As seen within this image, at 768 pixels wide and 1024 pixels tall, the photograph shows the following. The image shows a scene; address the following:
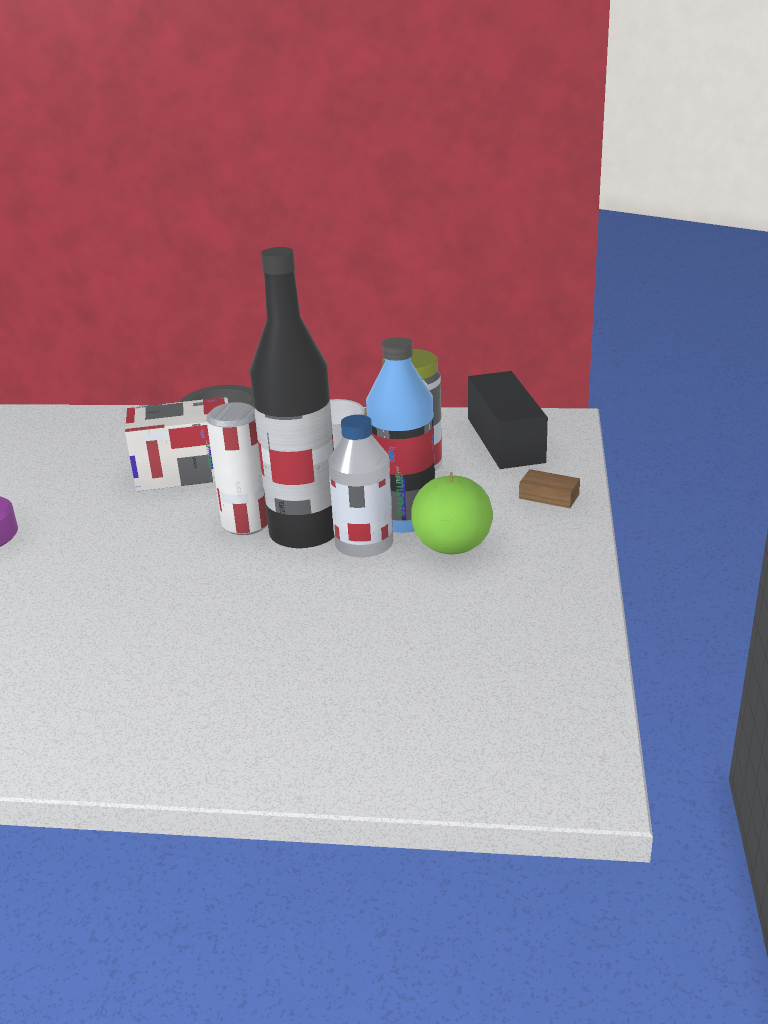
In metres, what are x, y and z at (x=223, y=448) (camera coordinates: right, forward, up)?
(-0.162, 1.089, 0.064)

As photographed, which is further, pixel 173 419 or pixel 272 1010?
pixel 272 1010

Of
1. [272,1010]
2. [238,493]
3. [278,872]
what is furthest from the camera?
[278,872]

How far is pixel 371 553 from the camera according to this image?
43.10 inches

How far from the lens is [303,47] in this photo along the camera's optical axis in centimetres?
152.4

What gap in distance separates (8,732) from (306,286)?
0.994 m

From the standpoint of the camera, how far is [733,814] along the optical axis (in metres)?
1.613

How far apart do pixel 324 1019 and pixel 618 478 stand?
1506mm

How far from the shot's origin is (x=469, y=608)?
1.011 meters

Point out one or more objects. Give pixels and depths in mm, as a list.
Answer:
- bottle (360, 491): 1057 mm

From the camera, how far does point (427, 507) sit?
105.6 cm

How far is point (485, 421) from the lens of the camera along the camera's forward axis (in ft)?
4.193

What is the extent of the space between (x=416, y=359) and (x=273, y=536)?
254mm

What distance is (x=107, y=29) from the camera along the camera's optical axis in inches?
60.73

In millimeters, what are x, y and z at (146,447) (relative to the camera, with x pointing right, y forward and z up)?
(-268, 1213, 73)

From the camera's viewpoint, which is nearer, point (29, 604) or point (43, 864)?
point (29, 604)

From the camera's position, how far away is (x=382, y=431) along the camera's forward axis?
1.080 meters

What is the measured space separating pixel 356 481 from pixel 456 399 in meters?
0.751
